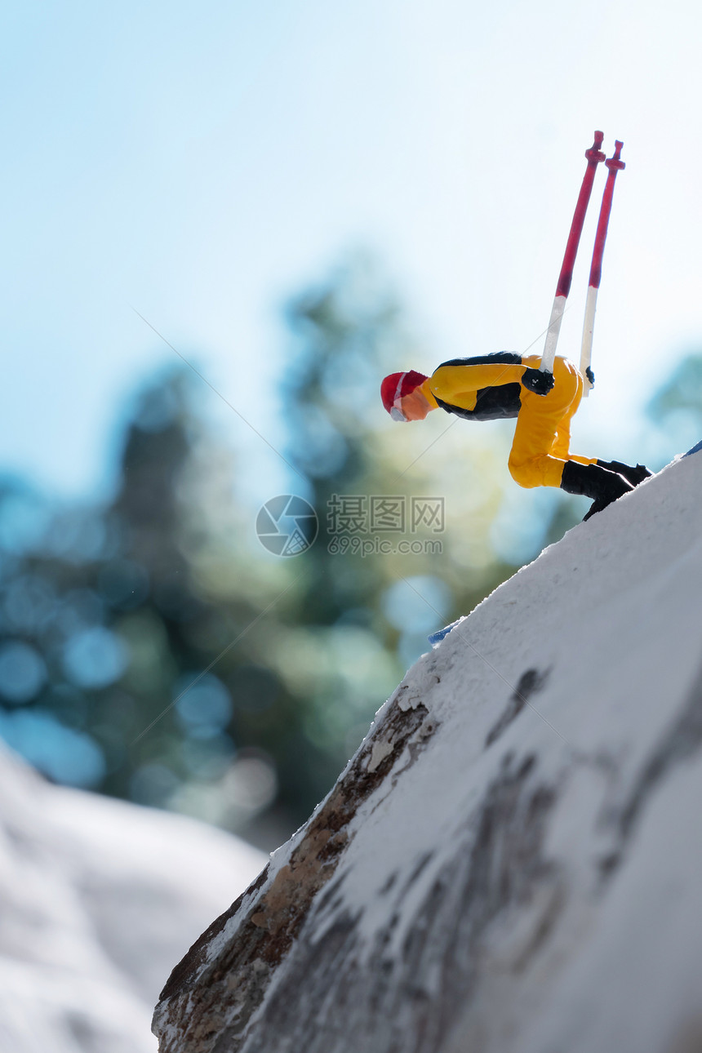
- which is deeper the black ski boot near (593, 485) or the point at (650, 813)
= black ski boot near (593, 485)
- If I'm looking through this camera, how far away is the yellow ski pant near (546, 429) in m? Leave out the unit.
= 0.065
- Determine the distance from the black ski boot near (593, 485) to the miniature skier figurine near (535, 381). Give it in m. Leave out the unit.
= 0.008
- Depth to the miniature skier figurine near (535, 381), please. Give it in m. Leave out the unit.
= 0.064
